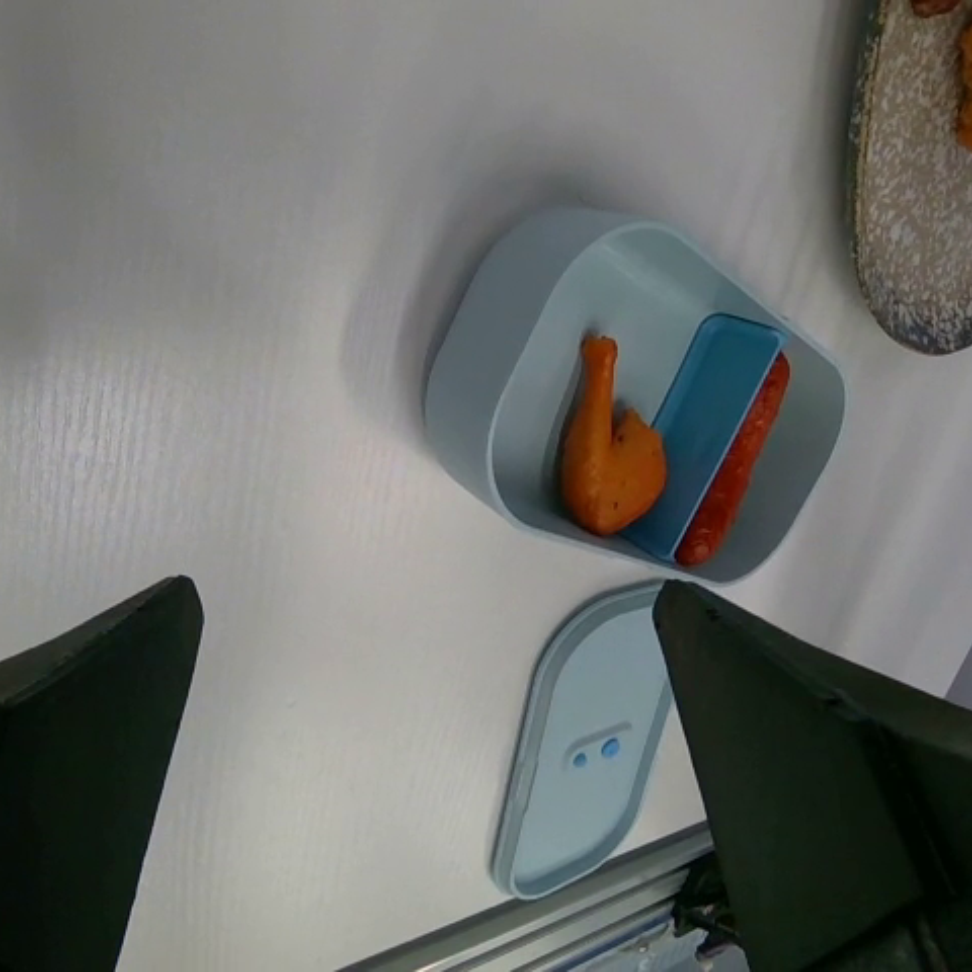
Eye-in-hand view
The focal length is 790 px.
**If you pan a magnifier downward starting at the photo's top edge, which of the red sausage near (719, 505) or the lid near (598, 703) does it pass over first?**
the red sausage

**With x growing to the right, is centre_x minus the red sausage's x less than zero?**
yes

